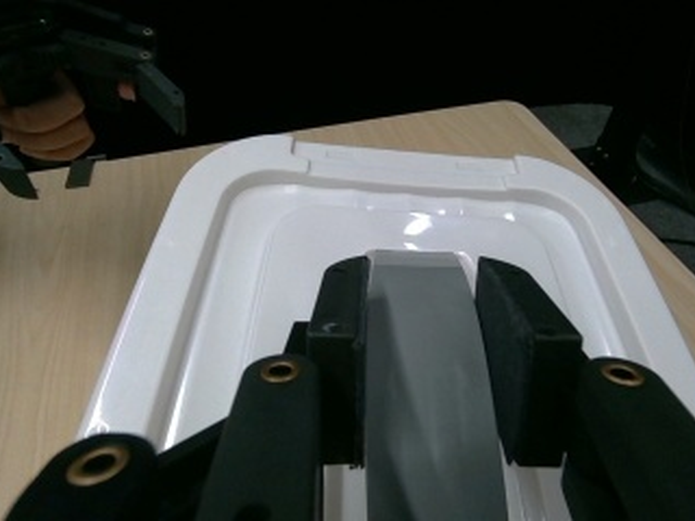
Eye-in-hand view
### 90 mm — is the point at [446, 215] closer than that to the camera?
Nope.

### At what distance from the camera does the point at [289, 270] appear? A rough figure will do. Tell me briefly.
Maybe 143 mm.

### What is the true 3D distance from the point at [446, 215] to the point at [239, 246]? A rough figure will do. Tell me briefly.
73 mm or so.

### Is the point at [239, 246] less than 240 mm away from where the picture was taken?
Yep.

